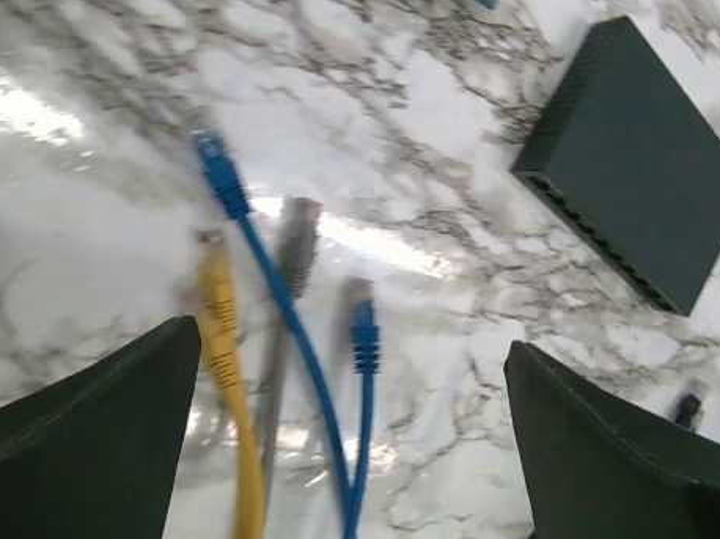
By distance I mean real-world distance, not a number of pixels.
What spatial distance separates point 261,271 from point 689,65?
0.307m

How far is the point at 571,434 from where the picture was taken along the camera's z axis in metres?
0.103

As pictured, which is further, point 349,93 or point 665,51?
point 665,51

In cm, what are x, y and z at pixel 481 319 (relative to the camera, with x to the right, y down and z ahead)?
(6.6, 2.7, 33.2)

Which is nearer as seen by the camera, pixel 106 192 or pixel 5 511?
pixel 5 511

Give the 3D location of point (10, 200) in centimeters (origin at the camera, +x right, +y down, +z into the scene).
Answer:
(-12.7, -2.5, 22.6)

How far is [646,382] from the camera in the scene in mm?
404

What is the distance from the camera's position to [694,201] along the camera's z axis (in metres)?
0.362

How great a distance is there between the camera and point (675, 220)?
1.170ft

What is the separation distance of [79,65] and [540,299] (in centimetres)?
25.6

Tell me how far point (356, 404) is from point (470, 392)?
7.1cm

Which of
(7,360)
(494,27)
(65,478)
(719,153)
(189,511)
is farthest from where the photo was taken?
(719,153)

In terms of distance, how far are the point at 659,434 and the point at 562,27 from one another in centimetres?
29.7

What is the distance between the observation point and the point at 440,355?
323 mm

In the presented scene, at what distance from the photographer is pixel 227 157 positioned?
9.87 inches

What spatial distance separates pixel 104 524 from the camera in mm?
101

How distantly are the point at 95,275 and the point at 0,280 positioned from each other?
0.105ft

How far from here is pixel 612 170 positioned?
1.072 ft

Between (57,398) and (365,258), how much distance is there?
0.653 feet

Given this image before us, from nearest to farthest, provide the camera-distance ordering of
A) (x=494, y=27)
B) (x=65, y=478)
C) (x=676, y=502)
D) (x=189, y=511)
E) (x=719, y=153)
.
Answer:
(x=676, y=502) → (x=65, y=478) → (x=189, y=511) → (x=494, y=27) → (x=719, y=153)

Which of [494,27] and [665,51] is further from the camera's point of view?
[665,51]

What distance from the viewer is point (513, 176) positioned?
329 millimetres

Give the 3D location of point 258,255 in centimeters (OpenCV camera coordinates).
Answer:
(-4.1, -0.6, 25.2)
